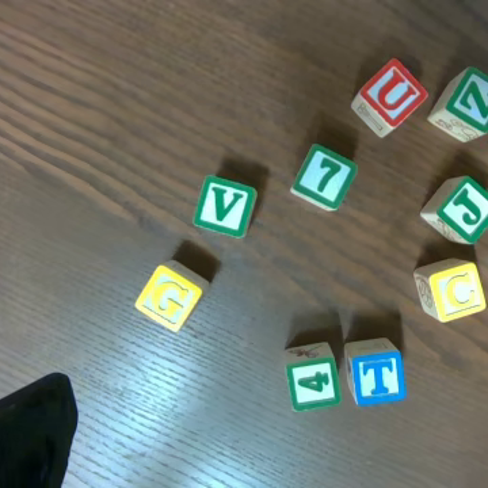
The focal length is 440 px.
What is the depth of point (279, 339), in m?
0.292
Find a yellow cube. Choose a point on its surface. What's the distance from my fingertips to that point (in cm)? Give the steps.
Where the fingertips would meet: pixel (283, 400), depth ≈ 9.5 cm
Yellow cube: pixel (449, 278), depth ≈ 26.2 cm
Ahead = object depth - fingertip depth = 26.2 - 9.5 = 16.7 cm
Right of the fingertips ≈ 9.7 cm
Down from the fingertips ≈ -1.3 cm
Straight-line distance = √(ahead² + right² + down²) = √(16.7² + 9.7² + (-1.3)²) = 19.4 cm
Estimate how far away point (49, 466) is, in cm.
8.7
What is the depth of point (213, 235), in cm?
28.7
